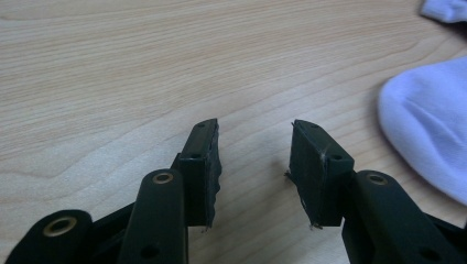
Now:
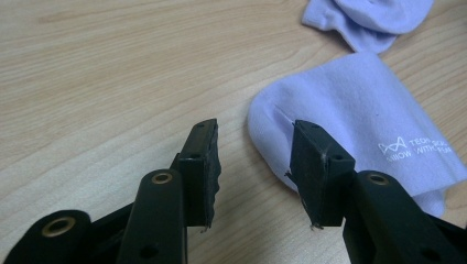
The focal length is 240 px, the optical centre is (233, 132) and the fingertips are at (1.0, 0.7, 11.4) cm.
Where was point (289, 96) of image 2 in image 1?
[424, 87]
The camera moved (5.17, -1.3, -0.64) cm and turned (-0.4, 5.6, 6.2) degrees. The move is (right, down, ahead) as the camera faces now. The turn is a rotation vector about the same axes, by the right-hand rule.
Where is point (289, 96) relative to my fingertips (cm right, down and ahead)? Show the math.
Same point in image 1: (424, 87)
Lens distortion: small
With the camera's turn undone = (424, 87) rotated by (0.4, -5.6, -6.2) degrees = (383, 71)
Parallax in x = 383 - 289 = 94 px
Pixels from centre = 383 - 233 = 150 px
Depth = (focal length * move right - pixels from centre * move ahead) / parallax = (240 * 5.17 - 150 * (-0.64)) / 94 = (1240.8 - (-96)) / 94 = 1336.8 / 94 = 14.2 cm
Right of the camera = (x - centre x) * depth / focal length = (289 - 233) * 14.2 / 240 = 3.3 cm
Down from the camera = (y - centre y) * depth / focal length = (96 - 132) * 14.2 / 240 = -2.1 cm
From the fingertips = (right, down, depth) - fingertips = (3.3, -2.1, 14.2) - (1.0, 0.7, 11.4) = (2.3, -2.8, 2.8) cm
If I closed now, would that point be between the fingertips? no
